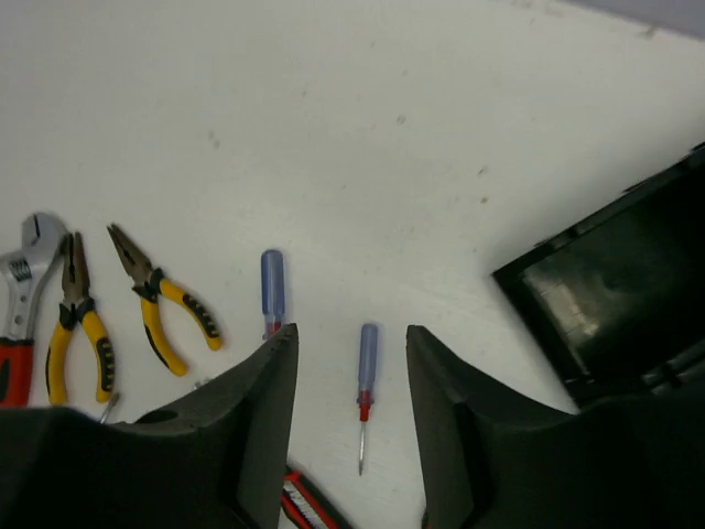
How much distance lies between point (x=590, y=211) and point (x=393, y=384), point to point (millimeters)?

232

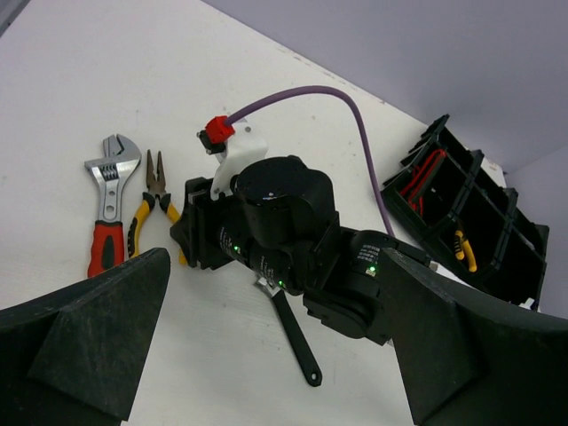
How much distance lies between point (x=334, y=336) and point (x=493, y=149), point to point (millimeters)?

746

